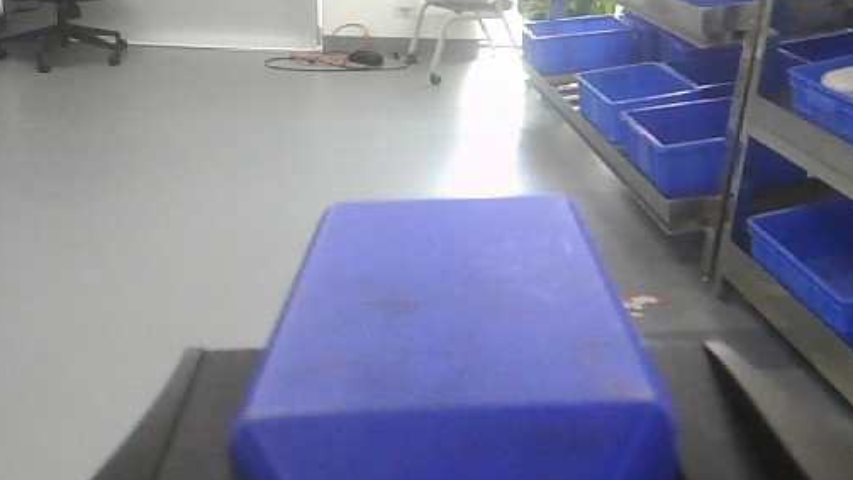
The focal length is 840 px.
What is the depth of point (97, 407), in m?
1.61
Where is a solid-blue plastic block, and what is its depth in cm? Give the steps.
Position in the image: (457, 426)
Edge pixels: (242, 404), (668, 400)
Apparent span = √((668 - 242)² + (404 - 400)²) = 426 px
Actual span ≈ 3.7 cm
Distance from the camera = focal length × actual span / apparent span = 840 × 3.7 / 426 = 7.3 cm
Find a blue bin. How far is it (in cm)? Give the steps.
Position in the image: (614, 90)
Edge pixels: (586, 116), (667, 68)
Apparent span = √((667 - 586)² + (116 - 68)²) = 94 px
Actual span ≈ 33.6 cm
Distance from the camera = focal length × actual span / apparent span = 840 × 33.6 / 94 = 300.3 cm
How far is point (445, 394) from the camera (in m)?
0.07
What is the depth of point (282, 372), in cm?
7.9
